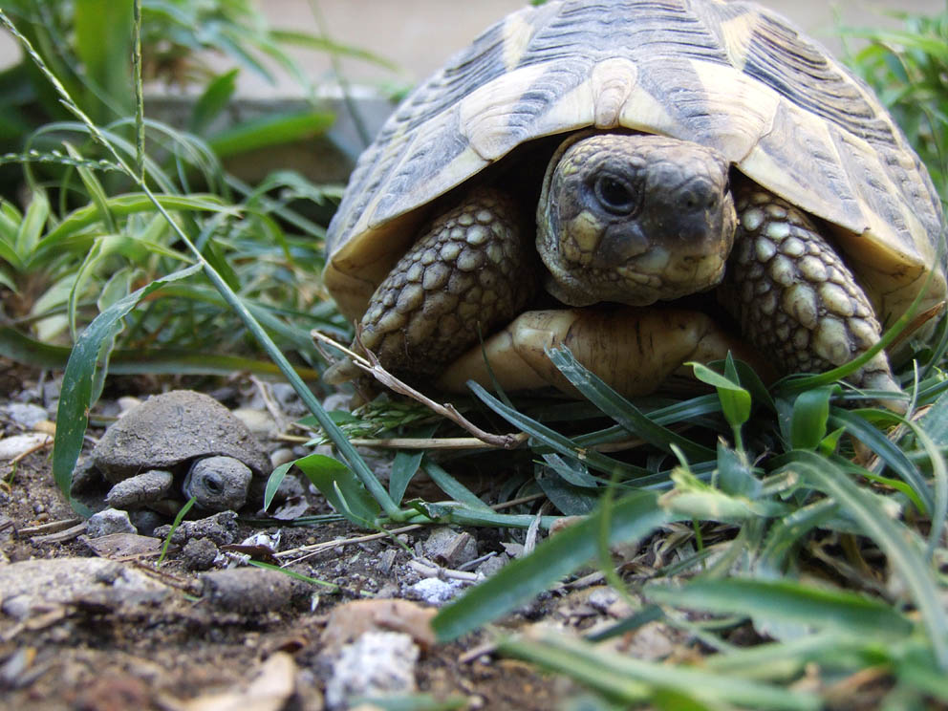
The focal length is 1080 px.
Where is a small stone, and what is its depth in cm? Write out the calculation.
Location: (247, 590)
Edge pixels: (204, 588), (291, 592)
Size in the image = √((291 - 204)² + (592 - 588)²) = 87 px
Real size ≈ 1.6 cm
Distance from the camera = focal length · real size / size in the image = 1080 · 1.6 / 87 = 19.9 cm
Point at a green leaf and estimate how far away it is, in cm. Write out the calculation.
Location: (786, 604)
Edge pixels: (647, 587), (913, 625)
Size in the image = √((913 - 647)² + (625 - 587)²) = 269 px
Real size ≈ 4.0 cm
Distance from the camera = focal length · real size / size in the image = 1080 · 4.0 / 269 = 16.1 cm
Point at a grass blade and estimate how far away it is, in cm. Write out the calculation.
Location: (549, 565)
Edge pixels: (436, 630), (657, 500)
Size in the image = √((657 - 436)² + (630 - 500)²) = 256 px
Real size ≈ 4.2 cm
Distance from the camera = focal length · real size / size in the image = 1080 · 4.2 / 256 = 17.7 cm
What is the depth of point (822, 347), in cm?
23.2
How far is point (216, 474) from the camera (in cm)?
24.5
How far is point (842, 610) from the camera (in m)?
0.162
